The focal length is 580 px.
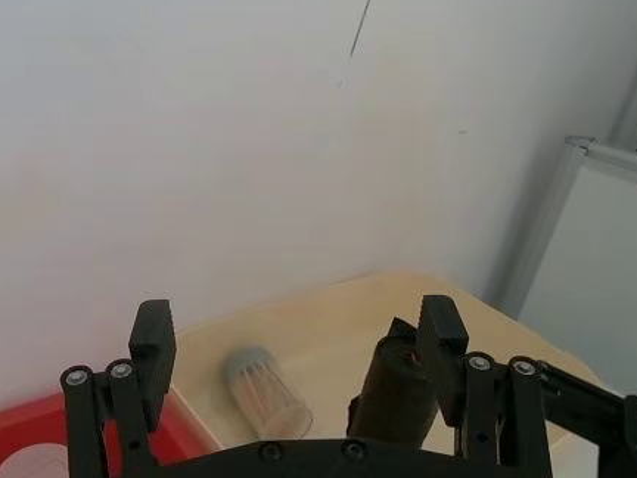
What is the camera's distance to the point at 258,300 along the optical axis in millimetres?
545

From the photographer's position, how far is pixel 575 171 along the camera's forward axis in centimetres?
84.3

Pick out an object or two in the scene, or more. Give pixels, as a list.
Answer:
- bag [394, 396]
- clear cup [260, 393]

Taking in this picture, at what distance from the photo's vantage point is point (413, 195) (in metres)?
0.654

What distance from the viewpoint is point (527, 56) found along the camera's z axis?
681 mm

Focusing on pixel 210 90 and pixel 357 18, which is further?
pixel 357 18

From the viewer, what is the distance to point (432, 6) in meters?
0.534

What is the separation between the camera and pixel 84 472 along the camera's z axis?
119 millimetres

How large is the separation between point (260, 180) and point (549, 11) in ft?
1.342

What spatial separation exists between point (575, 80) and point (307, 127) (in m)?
0.473

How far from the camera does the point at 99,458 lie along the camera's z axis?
0.404 feet

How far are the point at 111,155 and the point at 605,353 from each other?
76.7cm

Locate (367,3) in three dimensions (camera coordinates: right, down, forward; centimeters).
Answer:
(3.9, -18.9, 47.8)

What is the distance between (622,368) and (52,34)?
84.4 centimetres

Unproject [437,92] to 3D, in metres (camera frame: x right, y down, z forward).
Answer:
(0.118, -0.147, 0.600)

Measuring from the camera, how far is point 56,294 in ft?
1.231

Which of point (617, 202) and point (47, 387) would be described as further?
point (617, 202)

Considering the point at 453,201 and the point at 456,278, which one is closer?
the point at 453,201
